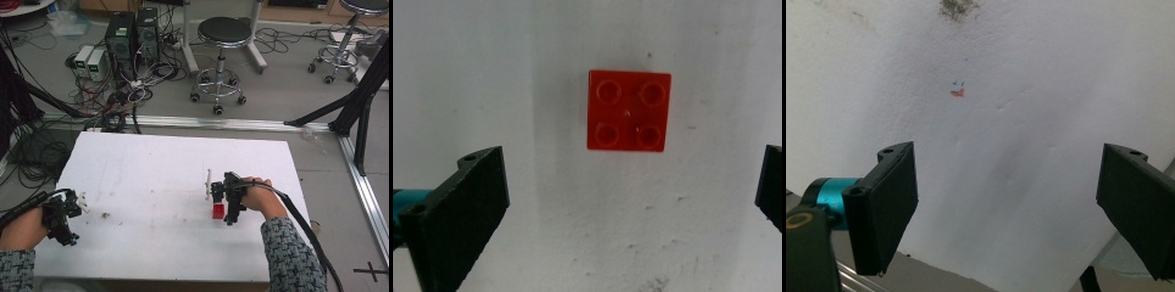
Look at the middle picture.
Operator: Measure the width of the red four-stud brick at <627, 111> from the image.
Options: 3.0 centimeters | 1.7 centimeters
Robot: 3.0 centimeters
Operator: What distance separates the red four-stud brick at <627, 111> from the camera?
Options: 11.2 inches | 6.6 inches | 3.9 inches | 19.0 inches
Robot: 3.9 inches
